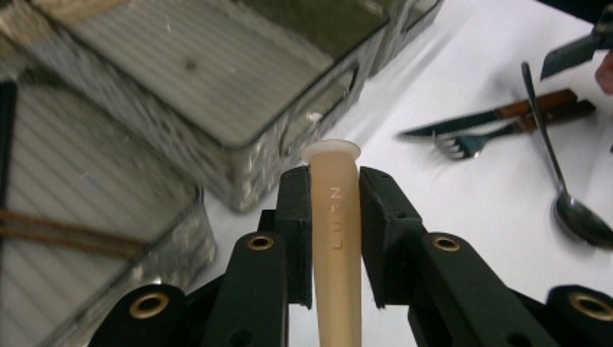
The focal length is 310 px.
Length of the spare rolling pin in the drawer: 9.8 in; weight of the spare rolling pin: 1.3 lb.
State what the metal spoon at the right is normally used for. Scooping, stirring or eating food
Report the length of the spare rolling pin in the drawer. The spare rolling pin in the drawer is 9.8 in long.
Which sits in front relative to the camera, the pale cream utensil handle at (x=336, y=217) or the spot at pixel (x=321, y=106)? pale cream utensil handle at (x=336, y=217)
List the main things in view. Clear bins, knife, fork, spoon, chopsticks, cream handle, gripper
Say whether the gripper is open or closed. Closed around a cream handle
